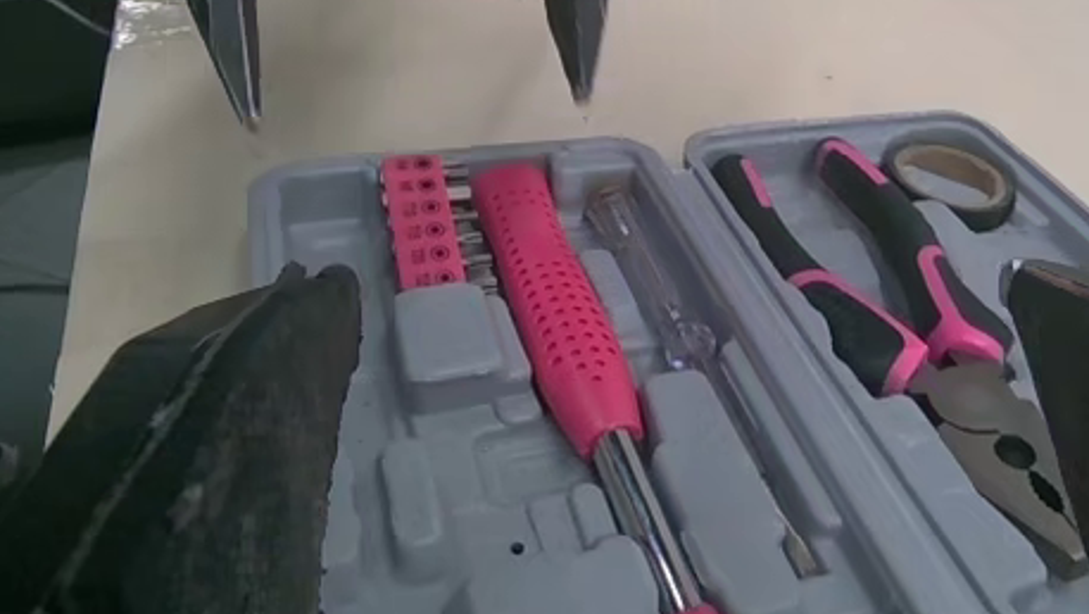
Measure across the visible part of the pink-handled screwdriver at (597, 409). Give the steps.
Real span ≈ 1.8 cm
Endpoints: (560, 426), (636, 392)
Apparent span = √((636 − 560)² + (426 − 392)²) = 83 px
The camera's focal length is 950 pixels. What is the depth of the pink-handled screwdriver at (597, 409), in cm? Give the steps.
Distance from the camera = focal length × real span / apparent span = 950 × 1.8 / 83 = 20.6 cm
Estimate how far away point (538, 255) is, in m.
0.24
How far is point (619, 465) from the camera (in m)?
0.20
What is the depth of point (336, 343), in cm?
9.4
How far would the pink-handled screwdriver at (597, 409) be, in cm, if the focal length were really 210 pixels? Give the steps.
Distance from the camera = focal length × real span / apparent span = 210 × 1.8 / 83 = 4.6 cm
